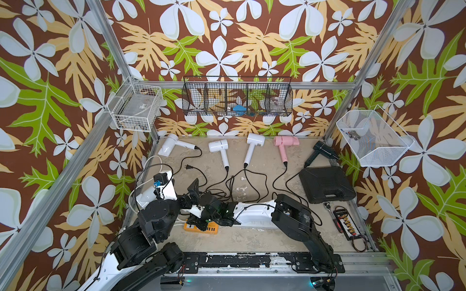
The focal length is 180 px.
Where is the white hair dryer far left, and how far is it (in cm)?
(171, 140), 114.6 cm
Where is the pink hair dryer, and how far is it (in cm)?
(280, 141), 113.5 cm
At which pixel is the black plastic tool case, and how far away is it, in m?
(320, 185), 0.935 m
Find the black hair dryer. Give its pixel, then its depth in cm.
(322, 148), 110.9 cm
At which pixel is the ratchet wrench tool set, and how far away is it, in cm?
(345, 225), 84.9 cm
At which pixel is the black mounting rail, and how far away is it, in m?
(190, 262), 0.756 m
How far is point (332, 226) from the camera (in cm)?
86.8
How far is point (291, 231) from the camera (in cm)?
49.6
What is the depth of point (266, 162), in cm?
109.7
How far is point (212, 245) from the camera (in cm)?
80.9
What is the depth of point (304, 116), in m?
1.143
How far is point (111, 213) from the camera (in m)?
0.809
